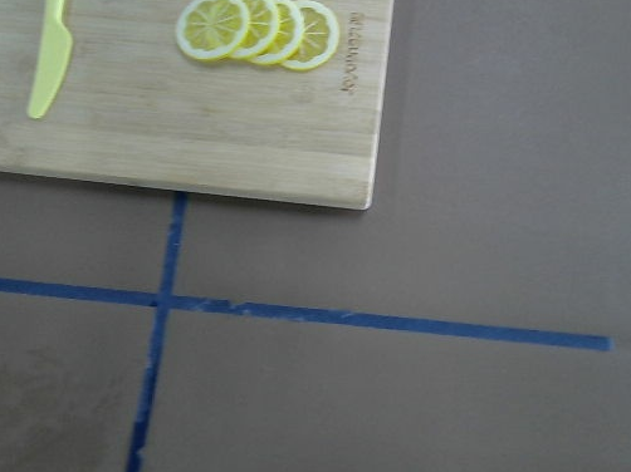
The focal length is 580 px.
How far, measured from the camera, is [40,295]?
0.43m

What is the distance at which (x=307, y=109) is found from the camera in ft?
1.44

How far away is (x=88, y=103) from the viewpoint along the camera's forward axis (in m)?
0.45

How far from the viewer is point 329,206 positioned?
17.05 inches

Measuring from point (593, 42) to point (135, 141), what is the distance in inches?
14.60

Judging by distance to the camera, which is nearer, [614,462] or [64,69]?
[614,462]

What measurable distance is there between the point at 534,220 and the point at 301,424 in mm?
227

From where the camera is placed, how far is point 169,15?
1.512ft

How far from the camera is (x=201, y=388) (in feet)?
1.35

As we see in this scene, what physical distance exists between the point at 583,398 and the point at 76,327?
14.33 inches

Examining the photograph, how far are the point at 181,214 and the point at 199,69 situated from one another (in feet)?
0.37

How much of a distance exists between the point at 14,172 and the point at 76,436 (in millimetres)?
204

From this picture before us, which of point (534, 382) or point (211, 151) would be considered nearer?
point (534, 382)

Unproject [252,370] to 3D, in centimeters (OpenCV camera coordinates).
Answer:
(-4.5, 9.5, 41.4)

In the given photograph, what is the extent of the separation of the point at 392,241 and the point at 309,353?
0.10m

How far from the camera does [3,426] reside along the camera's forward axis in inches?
16.25

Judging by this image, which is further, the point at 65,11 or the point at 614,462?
the point at 65,11

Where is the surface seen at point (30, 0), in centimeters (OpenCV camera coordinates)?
(-22.6, -18.7, 46.9)

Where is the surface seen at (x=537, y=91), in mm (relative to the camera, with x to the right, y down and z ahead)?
(176, -115, 453)

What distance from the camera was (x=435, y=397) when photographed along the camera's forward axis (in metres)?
0.41

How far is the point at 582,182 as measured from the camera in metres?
0.43
